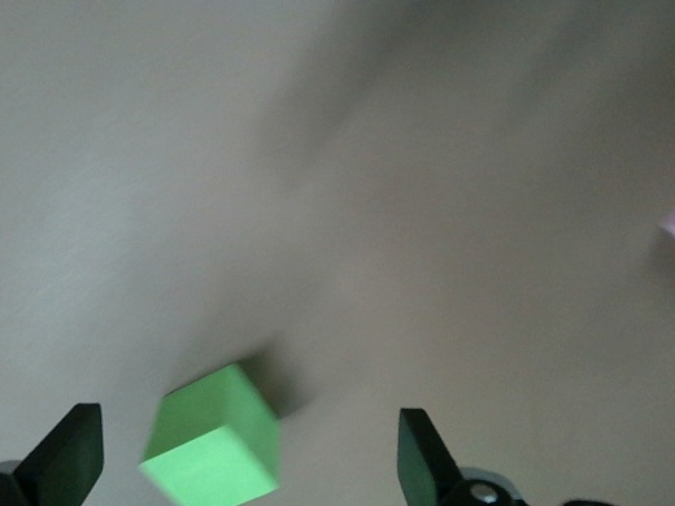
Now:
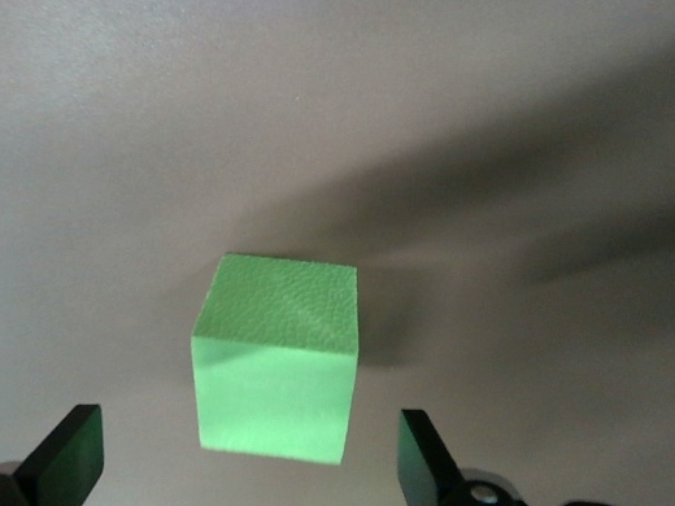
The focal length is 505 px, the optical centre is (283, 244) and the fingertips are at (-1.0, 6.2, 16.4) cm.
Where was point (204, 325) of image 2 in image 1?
[153, 449]
